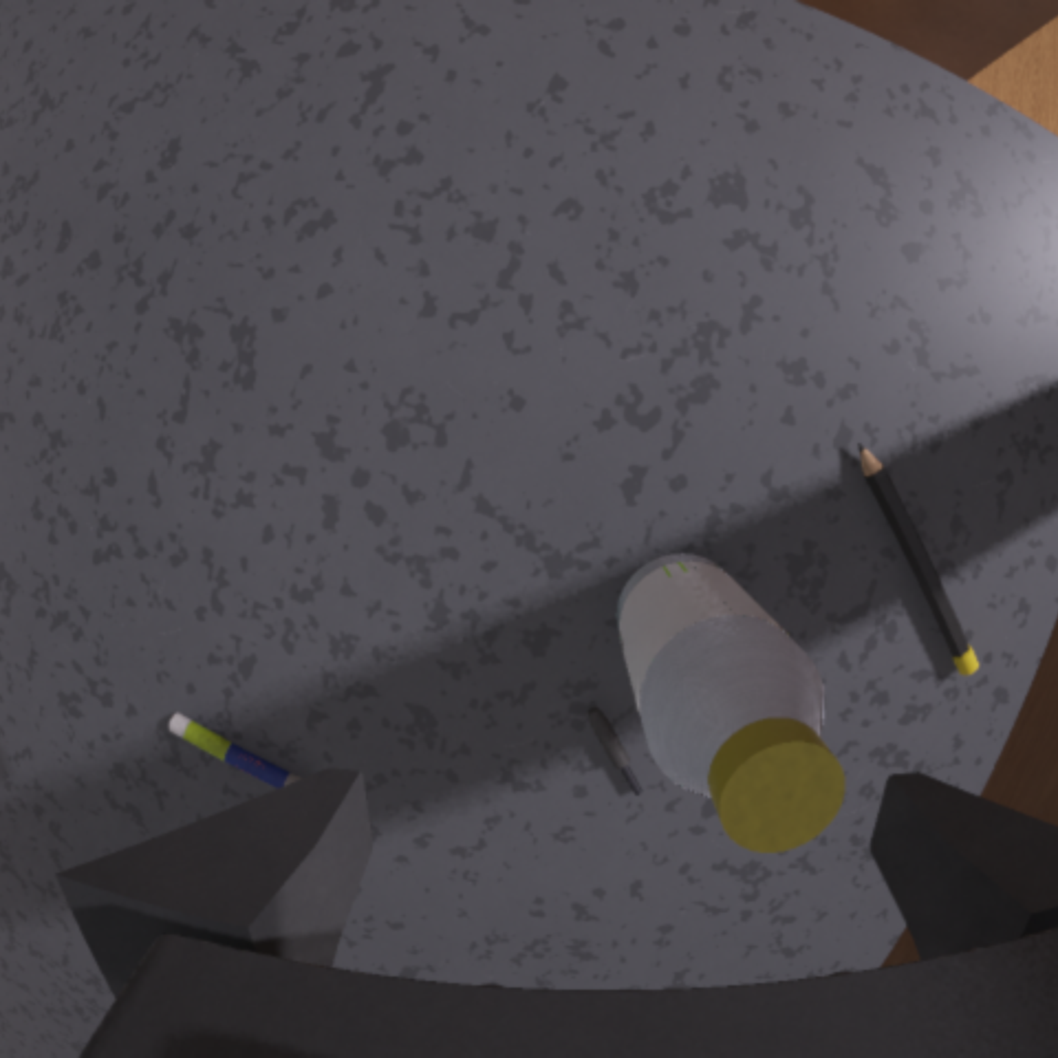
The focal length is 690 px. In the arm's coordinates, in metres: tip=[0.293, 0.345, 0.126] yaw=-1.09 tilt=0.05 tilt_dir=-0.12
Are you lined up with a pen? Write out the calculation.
Pen: at (230, 752)
Where the gripper would land: (588, 575)
Offset right in the picture ≈ -0.163 m
Offset up in the picture ≈ -0.088 m
Picture right, in the arm's axes = (cos(yaw), sin(yaw)) = (cos(-1.09), sin(-1.09)) = (0.462, -0.887)
Picture up, in the arm's axes = (-sin(yaw), cos(yaw)) = (0.887, 0.462)
Move = offset right * picture right + offset up * picture up = -0.163 * (0.462, -0.887) + (-0.088) * (0.887, 0.462) = (-0.153, 0.104) m
New position = tip + move = (0.293, 0.345) + (-0.153, 0.104) = (0.140, 0.449) m
Distance to move = sqrt((-0.153)^2 + 0.104^2) = 0.185 m
Lined up (within 0.02 m)? 0.185 >= 0.02, so no
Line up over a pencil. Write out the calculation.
Pencil: at (918, 560)
Where the gripper would land: (588, 575)
Offset right in the picture ≈ 0.142 m
Offset up in the picture ≈ 0.011 m
Picture right, in the arm's axes = (cos(yaw), sin(yaw)) = (cos(-1.09), sin(-1.09)) = (0.462, -0.887)
Picture up, in the arm's axes = (-sin(yaw), cos(yaw)) = (0.887, 0.462)
Move = offset right * picture right + offset up * picture up = 0.142 * (0.462, -0.887) + 0.011 * (0.887, 0.462) = (0.075, -0.121) m
New position = tip + move = (0.293, 0.345) + (0.075, -0.121) = (0.368, 0.224) m
Distance to move = sqrt(0.075^2 + (-0.121)^2) = 0.142 m
Lined up before the move (within 0.02 m)? 0.142 >= 0.02, so no
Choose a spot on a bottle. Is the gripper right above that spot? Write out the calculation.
Bottle: at (728, 704)
Where the gripper would land: (588, 575)
Offset right in the picture ≈ 0.029 m
Offset up in the picture ≈ -0.002 m
Picture right, in the arm's axes = (cos(yaw), sin(yaw)) = (cos(-1.09), sin(-1.09)) = (0.462, -0.887)
Picture up, in the arm's axes = (-sin(yaw), cos(yaw)) = (0.887, 0.462)
Move = offset right * picture right + offset up * picture up = 0.029 * (0.462, -0.887) + (-0.002) * (0.887, 0.462) = (0.012, -0.027) m
New position = tip + move = (0.293, 0.345) + (0.012, -0.027) = (0.305, 0.318) m
Distance to move = sqrt(0.012^2 + (-0.027)^2) = 0.030 m
Lined up (within 0.02 m)? 0.030 >= 0.02, so no
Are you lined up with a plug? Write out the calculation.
Plug: at (613, 746)
Where the gripper would land: (588, 575)
Offset right in the picture ≈ 0.013 m
Offset up in the picture ≈ -0.074 m
Picture right, in the arm's axes = (cos(yaw), sin(yaw)) = (cos(-1.09), sin(-1.09)) = (0.462, -0.887)
Picture up, in the arm's axes = (-sin(yaw), cos(yaw)) = (0.887, 0.462)
Move = offset right * picture right + offset up * picture up = 0.013 * (0.462, -0.887) + (-0.074) * (0.887, 0.462) = (-0.060, -0.046) m
New position = tip + move = (0.293, 0.345) + (-0.060, -0.046) = (0.233, 0.299) m
Distance to move = sqrt((-0.060)^2 + (-0.046)^2) = 0.076 m
Lined up (within 0.02 m)? 0.076 >= 0.02, so no
